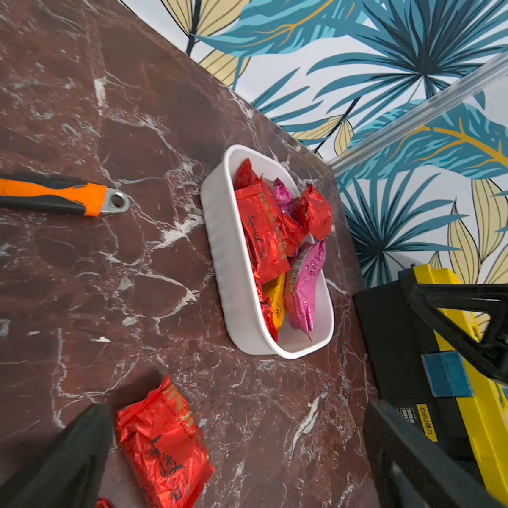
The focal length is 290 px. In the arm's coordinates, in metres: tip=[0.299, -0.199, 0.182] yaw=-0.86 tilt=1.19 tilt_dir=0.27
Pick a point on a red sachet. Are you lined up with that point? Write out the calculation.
Red sachet: at (159, 432)
Spot straight below the gripper: (58, 422)
Error right in the image ≈ 0.070 m
Error up in the image ≈ -0.006 m
Image right, in the arm's axes = (cos(yaw), sin(yaw)) = (cos(-0.86), sin(-0.86)) = (0.652, -0.758)
Image up, in the arm's axes = (-sin(yaw), cos(yaw)) = (0.758, 0.652)
Move = error right × image right + error up × image up = 0.070 × (0.652, -0.758) + (-0.006) × (0.758, 0.652) = (0.041, -0.057) m
New position = tip + move = (0.299, -0.199) + (0.041, -0.057) = (0.340, -0.256) m
Length of the move = √(0.041² + (-0.057)²) = 0.070 m
Lined up (within 0.02 m)? 0.070 ≥ 0.02, so no
